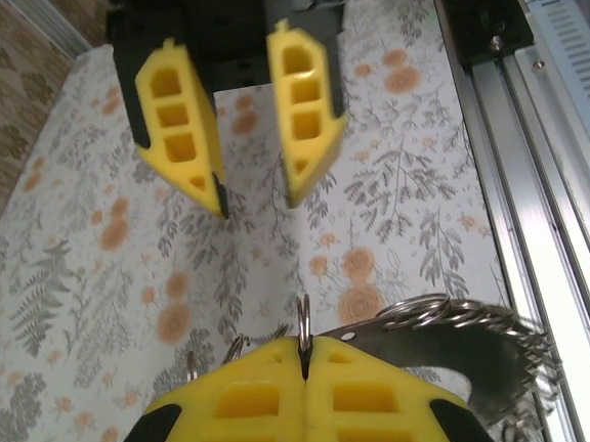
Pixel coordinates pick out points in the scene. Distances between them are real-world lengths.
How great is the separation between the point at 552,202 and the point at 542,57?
16.3 centimetres

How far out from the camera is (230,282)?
1.329ft

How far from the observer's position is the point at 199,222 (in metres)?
0.464

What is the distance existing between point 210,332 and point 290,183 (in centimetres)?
28.0

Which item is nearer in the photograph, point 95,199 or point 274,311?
point 274,311

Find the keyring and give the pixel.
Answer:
(448,319)

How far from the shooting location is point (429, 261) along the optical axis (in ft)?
1.100

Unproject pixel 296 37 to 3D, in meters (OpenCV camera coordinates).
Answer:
(0.001, -0.066, 0.141)

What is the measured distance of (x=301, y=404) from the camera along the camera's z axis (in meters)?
0.065

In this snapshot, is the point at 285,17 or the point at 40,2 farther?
the point at 40,2

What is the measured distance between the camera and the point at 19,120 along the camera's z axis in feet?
2.455

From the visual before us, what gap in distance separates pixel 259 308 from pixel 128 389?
155 mm

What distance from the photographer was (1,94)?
72.2 centimetres

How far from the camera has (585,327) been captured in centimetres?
27.2

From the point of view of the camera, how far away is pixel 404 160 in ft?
1.289

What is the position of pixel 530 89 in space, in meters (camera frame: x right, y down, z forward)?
(0.225, -0.126, 0.374)

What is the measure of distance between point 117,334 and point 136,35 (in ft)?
1.217

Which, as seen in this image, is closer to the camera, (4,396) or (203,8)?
(203,8)
